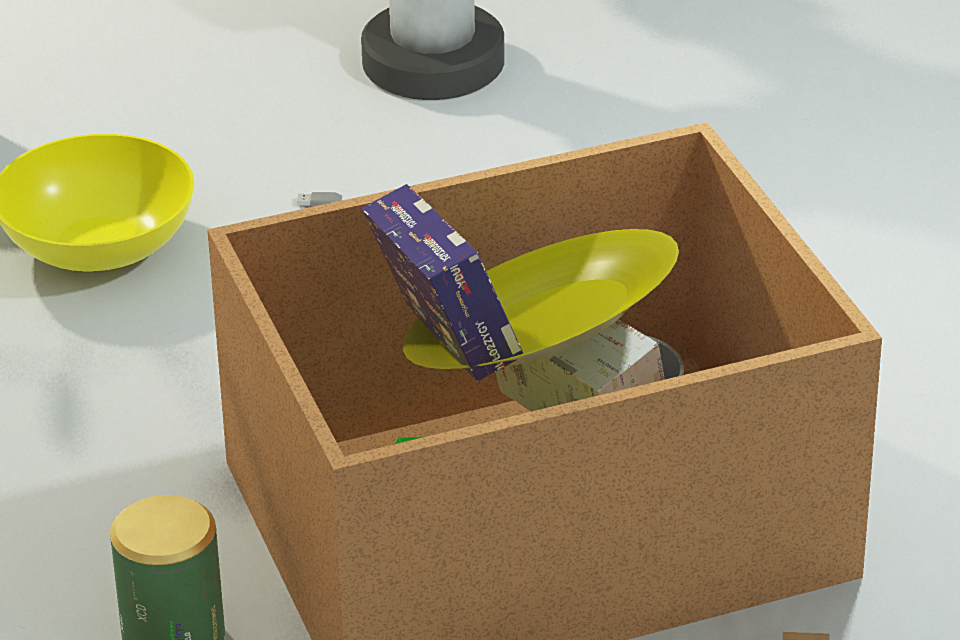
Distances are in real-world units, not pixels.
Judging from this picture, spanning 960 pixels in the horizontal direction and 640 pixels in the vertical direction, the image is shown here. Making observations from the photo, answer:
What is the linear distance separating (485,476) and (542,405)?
0.220 metres

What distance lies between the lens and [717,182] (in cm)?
228.5

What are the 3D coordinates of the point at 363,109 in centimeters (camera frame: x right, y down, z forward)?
(-10.7, -19.3, 274.1)

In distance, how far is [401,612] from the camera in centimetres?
206.3

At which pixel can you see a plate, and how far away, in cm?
(564, 293), 220.2 cm

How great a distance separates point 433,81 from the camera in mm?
2736

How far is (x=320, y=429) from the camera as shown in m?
2.004

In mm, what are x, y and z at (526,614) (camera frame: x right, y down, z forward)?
(33, 207, 2107)

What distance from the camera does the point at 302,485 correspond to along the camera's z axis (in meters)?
2.075

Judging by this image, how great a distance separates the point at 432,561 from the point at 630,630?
185 mm

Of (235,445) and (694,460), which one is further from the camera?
(235,445)

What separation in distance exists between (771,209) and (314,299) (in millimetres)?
349

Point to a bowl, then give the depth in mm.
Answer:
[95, 200], 2609 mm

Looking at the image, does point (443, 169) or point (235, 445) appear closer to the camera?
point (235, 445)

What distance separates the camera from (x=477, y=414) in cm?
236.8

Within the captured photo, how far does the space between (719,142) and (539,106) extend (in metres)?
0.480

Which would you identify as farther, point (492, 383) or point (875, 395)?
point (492, 383)

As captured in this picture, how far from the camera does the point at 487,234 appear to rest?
2278mm

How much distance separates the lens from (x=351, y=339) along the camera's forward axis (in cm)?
228.9
